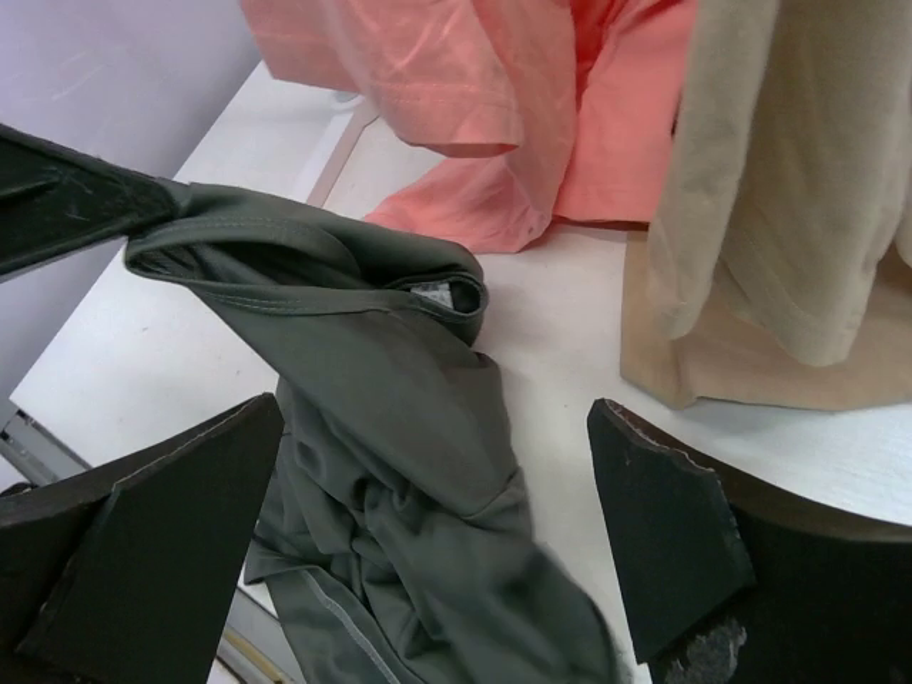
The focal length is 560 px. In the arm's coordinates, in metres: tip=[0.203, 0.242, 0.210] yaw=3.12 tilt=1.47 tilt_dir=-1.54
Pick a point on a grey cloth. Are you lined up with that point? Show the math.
Grey cloth: pixel (403, 569)
Spot straight below the gripper: (596, 561)
Offset right in the image ~ -0.086 m
Offset up in the image ~ -0.008 m
Image right, in the arm's axes = (cos(yaw), sin(yaw)) = (cos(3.12), sin(3.12)) = (-1.000, 0.022)
Image up, in the arm's axes = (-sin(yaw), cos(yaw)) = (-0.022, -1.000)
Move = offset right * image right + offset up * image up = -0.086 * (-1.000, 0.022) + (-0.008) * (-0.022, -1.000) = (0.086, 0.006) m
Goal = tip + move = (0.203, 0.242) + (0.086, 0.006) = (0.289, 0.248) m
Distance to move = sqrt(0.086**2 + 0.006**2) = 0.086 m
Lined up (within 0.02 m)? 0.086 >= 0.02, so no
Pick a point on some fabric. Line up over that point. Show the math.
Fabric: pixel (549, 96)
Spot straight below the gripper: (596, 561)
Offset right in the image ~ 0.028 m (measured parallel to the ground, though from here the point appears left of the landing spot)
Offset up in the image ~ 0.245 m
Image right, in the arm's axes = (cos(yaw), sin(yaw)) = (cos(3.12), sin(3.12)) = (-1.000, 0.022)
Image up, in the arm's axes = (-sin(yaw), cos(yaw)) = (-0.022, -1.000)
Move = offset right * image right + offset up * image up = 0.028 * (-1.000, 0.022) + 0.245 * (-0.022, -1.000) = (-0.033, -0.244) m
Goal = tip + move = (0.203, 0.242) + (-0.033, -0.244) = (0.170, -0.002) m
Distance to move = sqrt((-0.033)**2 + (-0.244)**2) = 0.246 m
Lined up before moving (within 0.02 m)? 0.246 >= 0.02, so no
